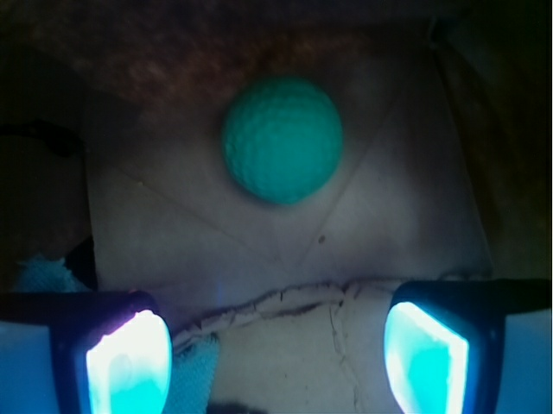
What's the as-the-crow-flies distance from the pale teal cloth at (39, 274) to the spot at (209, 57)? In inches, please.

3.9

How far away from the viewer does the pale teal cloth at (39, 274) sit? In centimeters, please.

9.3

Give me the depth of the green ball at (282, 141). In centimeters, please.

8.8

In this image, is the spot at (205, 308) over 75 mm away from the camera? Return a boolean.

True

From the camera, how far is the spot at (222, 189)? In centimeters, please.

12.2

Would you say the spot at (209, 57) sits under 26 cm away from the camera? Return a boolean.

True

